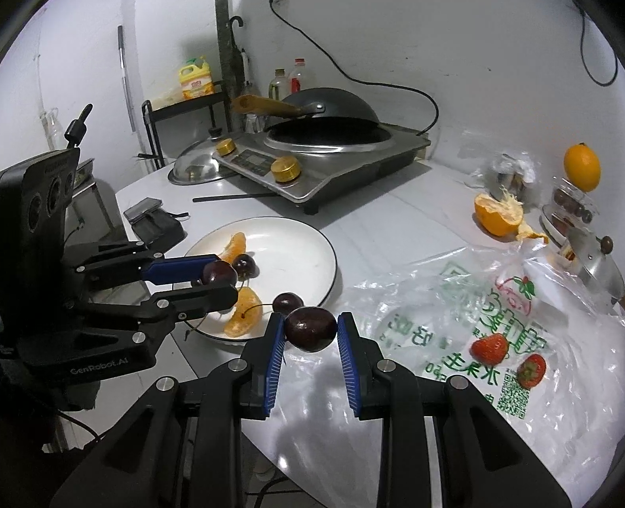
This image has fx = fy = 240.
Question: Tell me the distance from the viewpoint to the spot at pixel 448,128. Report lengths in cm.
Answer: 50.7

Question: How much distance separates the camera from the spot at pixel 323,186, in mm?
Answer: 311

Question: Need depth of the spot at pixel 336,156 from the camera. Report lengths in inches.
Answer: 14.4

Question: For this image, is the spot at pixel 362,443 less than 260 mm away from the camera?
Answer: yep

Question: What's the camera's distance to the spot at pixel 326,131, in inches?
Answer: 17.5

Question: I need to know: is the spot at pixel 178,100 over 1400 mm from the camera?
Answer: nope

